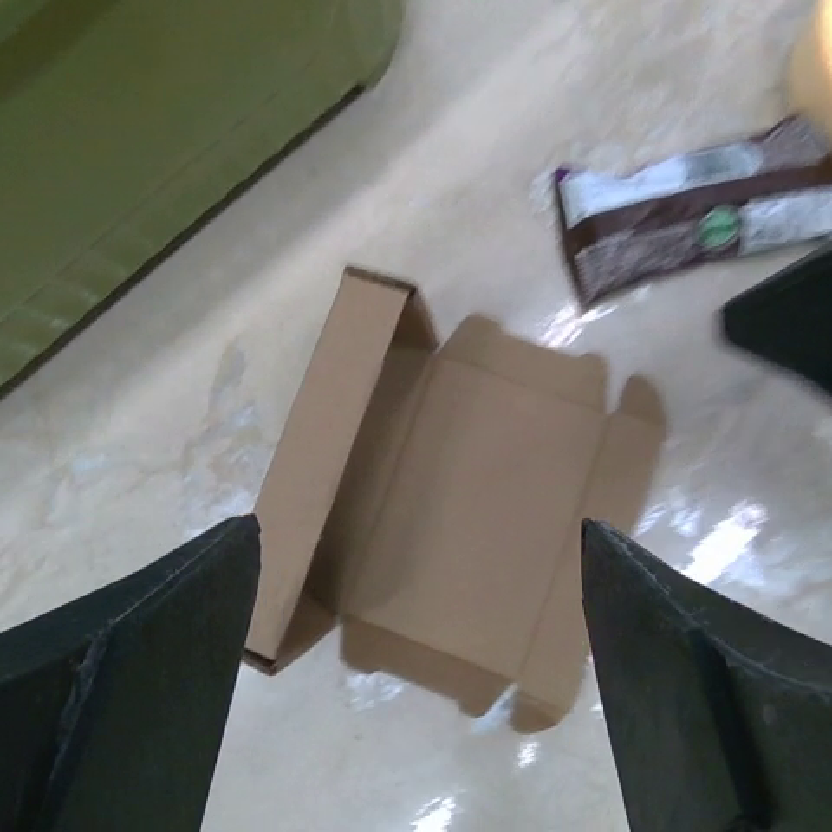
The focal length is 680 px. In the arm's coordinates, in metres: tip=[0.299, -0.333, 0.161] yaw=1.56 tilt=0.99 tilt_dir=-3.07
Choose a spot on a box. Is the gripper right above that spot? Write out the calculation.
Box: pixel (434, 484)
Spot straight below the gripper: (472, 525)
Offset right in the picture ≈ -0.017 m
Offset up in the picture ≈ 0.018 m
Picture right, in the arm's axes = (cos(yaw), sin(yaw)) = (cos(1.56), sin(1.56)) = (0.011, 1.000)
Picture up, in the arm's axes = (-sin(yaw), cos(yaw)) = (-1.000, 0.011)
Move = offset right × picture right + offset up × picture up = -0.017 × (0.011, 1.000) + 0.018 × (-1.000, 0.011) = (-0.018, -0.017) m
New position = tip + move = (0.299, -0.333) + (-0.018, -0.017) = (0.281, -0.350) m
Length of the move = √((-0.018)² + (-0.017)²) = 0.025 m
Lined up (within 0.02 m)? 0.025 ≥ 0.02, so no
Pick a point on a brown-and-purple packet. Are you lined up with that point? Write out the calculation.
Brown-and-purple packet: pixel (765, 191)
Spot straight below the gripper: (472, 525)
Offset right in the picture ≈ 0.122 m
Offset up in the picture ≈ 0.136 m
Picture right, in the arm's axes = (cos(yaw), sin(yaw)) = (cos(1.56), sin(1.56)) = (0.011, 1.000)
Picture up, in the arm's axes = (-sin(yaw), cos(yaw)) = (-1.000, 0.011)
Move = offset right × picture right + offset up × picture up = 0.122 × (0.011, 1.000) + 0.136 × (-1.000, 0.011) = (-0.135, 0.123) m
New position = tip + move = (0.299, -0.333) + (-0.135, 0.123) = (0.164, -0.210) m
Length of the move = √((-0.135)² + 0.123²) = 0.183 m
Lined up (within 0.02 m)? 0.183 ≥ 0.02, so no
